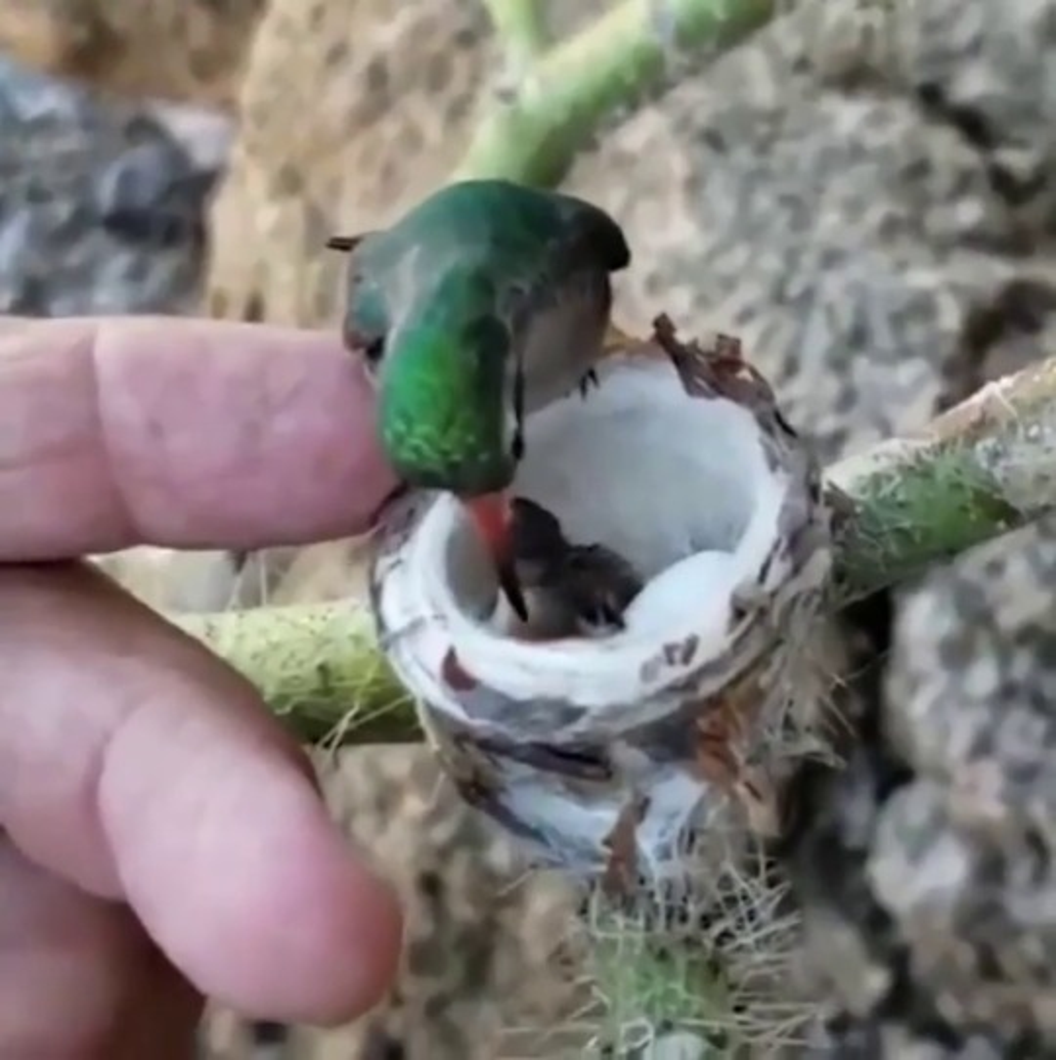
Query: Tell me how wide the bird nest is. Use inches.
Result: around 1.5 inches
